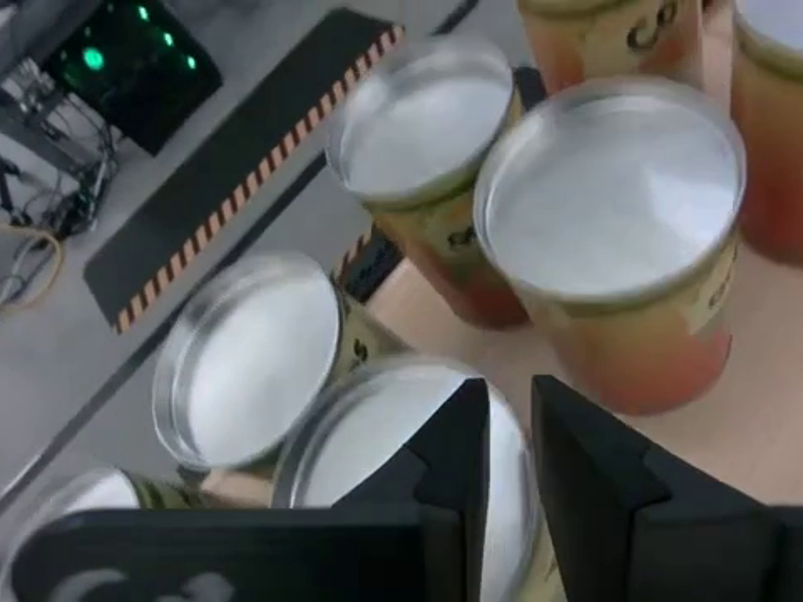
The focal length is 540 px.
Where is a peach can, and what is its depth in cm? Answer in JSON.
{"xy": [598, 39], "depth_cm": 19.1}
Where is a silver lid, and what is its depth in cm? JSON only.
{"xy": [248, 352], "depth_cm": 16.3}
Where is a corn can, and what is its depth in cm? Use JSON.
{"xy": [613, 260], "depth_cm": 12.9}
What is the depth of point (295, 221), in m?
1.646
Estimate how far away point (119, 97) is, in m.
2.071
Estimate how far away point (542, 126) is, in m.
0.158
